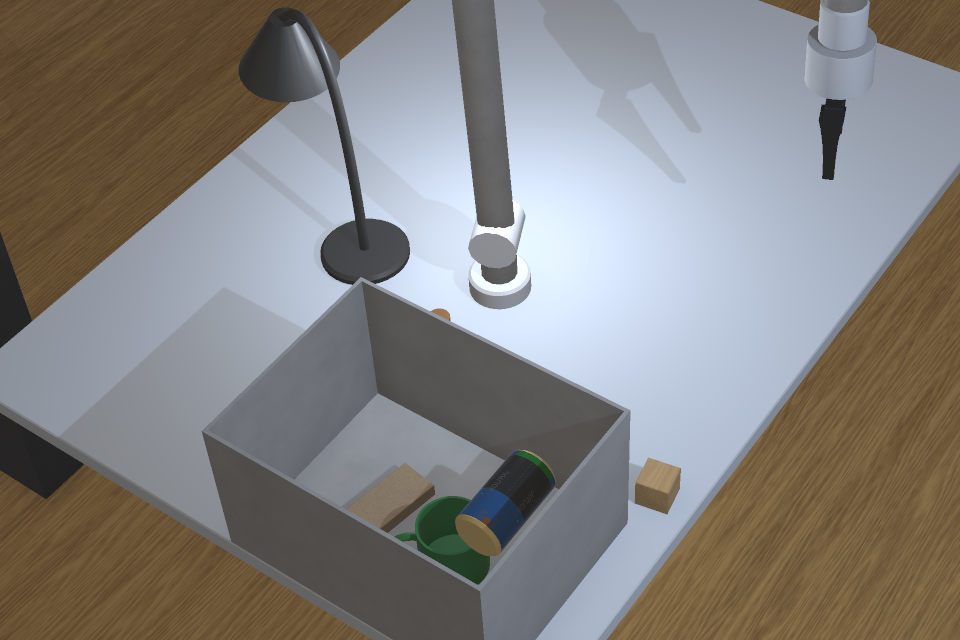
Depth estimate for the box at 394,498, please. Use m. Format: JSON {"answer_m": 2.12}
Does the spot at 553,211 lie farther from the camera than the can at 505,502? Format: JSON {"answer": true}
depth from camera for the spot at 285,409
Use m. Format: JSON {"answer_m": 2.08}
